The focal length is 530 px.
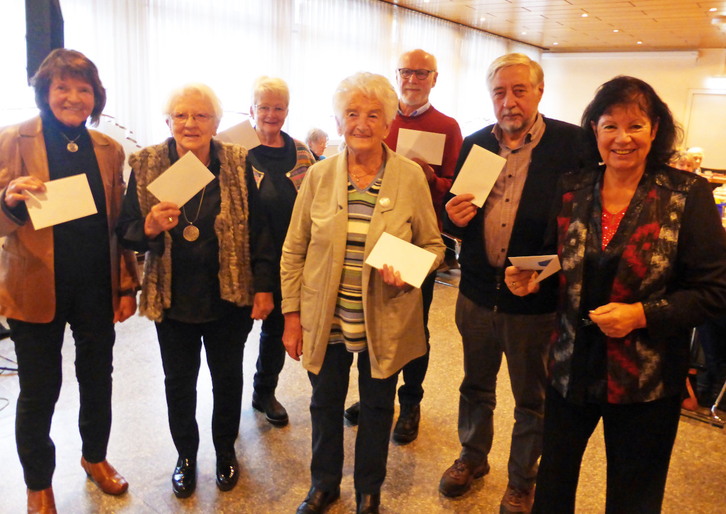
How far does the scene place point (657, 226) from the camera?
1330 millimetres

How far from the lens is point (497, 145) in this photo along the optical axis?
1.92 m

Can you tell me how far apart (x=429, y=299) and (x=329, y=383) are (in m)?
0.66

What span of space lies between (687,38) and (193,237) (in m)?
11.6

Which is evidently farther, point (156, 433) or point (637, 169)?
point (156, 433)

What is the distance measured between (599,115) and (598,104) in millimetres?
29

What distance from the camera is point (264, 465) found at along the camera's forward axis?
233 centimetres

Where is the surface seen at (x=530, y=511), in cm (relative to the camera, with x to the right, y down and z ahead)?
(62, 94, 197)

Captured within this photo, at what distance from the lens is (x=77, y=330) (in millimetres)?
1938

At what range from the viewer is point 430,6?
8336mm

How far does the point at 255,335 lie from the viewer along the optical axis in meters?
3.92

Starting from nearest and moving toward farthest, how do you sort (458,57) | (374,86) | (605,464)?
(374,86), (605,464), (458,57)

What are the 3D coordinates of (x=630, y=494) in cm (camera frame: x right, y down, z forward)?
(72, 64, 144)

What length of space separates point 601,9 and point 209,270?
805 cm

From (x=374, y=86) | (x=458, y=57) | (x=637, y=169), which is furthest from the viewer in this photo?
(x=458, y=57)

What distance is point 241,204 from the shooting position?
1.95 m

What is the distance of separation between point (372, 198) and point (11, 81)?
4102 millimetres

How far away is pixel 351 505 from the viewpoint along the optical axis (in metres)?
2.10

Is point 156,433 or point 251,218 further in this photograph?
point 156,433

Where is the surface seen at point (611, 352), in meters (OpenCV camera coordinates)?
(0.65, 0.25, 1.39)

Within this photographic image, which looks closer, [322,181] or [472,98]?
[322,181]

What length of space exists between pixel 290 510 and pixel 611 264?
1499 mm

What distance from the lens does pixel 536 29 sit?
33.5 ft
